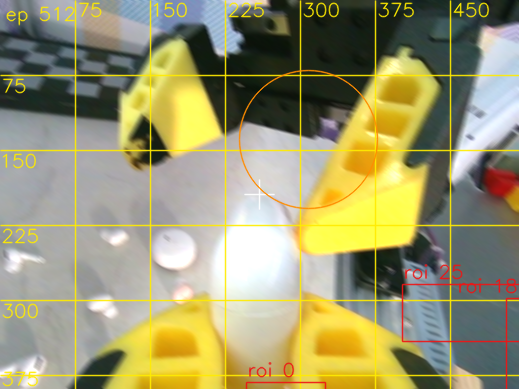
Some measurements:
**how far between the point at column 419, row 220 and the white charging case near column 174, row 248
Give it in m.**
0.297

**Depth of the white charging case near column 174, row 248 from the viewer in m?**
0.350

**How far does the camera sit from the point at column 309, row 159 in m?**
0.585

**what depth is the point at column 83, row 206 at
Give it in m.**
0.385

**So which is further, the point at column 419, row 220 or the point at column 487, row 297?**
point at column 487, row 297

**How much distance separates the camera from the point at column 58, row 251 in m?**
0.336

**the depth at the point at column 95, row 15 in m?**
0.671

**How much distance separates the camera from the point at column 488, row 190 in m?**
0.664

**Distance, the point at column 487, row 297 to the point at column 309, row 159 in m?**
0.342

